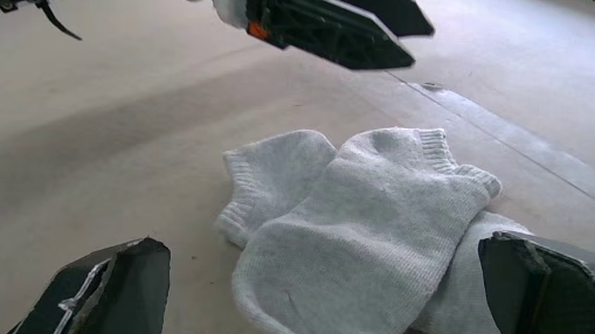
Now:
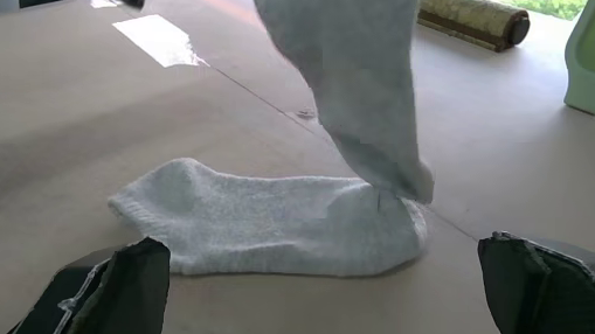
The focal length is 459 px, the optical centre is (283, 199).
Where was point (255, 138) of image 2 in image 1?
[378, 109]
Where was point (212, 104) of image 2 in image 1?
[328, 72]
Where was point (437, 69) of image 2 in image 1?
[581, 38]
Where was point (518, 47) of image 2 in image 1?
out of view
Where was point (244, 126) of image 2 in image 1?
[365, 96]
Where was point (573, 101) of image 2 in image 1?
out of view
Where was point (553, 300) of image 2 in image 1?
on the gripper
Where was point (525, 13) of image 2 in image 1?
out of view
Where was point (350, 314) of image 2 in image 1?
hidden
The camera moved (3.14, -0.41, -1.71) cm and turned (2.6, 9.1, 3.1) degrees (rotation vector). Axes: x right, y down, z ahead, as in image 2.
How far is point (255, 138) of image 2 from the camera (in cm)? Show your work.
Match in image 1: (378, 109)
Lens distortion: small
With the camera's turn undone = (378, 109) rotated by (-2.6, -9.1, -3.1) degrees = (299, 129)
Disparity in x = 299 - 255 = 44 px
Pixels from centre = 299 - 283 = 16 px
Depth = (focal length * move right - pixels from centre * move ahead) / disparity = (459 * 3.14 - 16 * (-1.71)) / 44 = (1441.26 - (-27.36)) / 44 = 1468.62 / 44 = 33.4 cm
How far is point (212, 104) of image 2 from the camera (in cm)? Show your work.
Match in image 1: (328, 72)
Lens distortion: small
With the camera's turn undone = (328, 72) rotated by (-2.6, -9.1, -3.1) degrees = (249, 94)
Disparity in x = 249 - 212 = 37 px
Pixels from centre = 249 - 283 = -34 px
Depth = (focal length * move right - pixels from centre * move ahead) / disparity = (459 * 3.14 - (-34) * (-1.71)) / 37 = (1441.26 - 58.14) / 37 = 1383.12 / 37 = 37.4 cm
